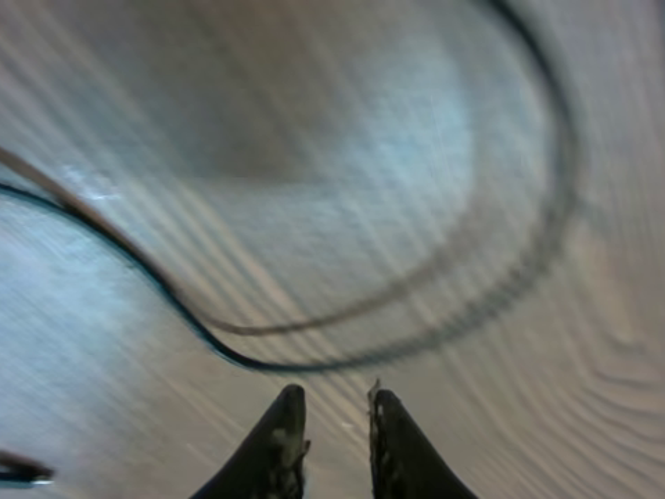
Pixel (x=345, y=268) vs pixel (x=183, y=29): is the first one nearer the camera? Return a boolean.
False
Tell me the distance from the camera to pixel (x=643, y=157). Measure in m. Tell me briefly.
Looks like 0.164 m.
Tell me how far into the scene pixel (x=251, y=445) sits, measured from the camera. Measure in m. Tell me briefly.
Looks like 0.066 m.
What is the distance between pixel (x=114, y=160) and pixel (x=183, y=29), measured point to point? Measure in m. Answer in a sentence.
I'd say 0.049 m.
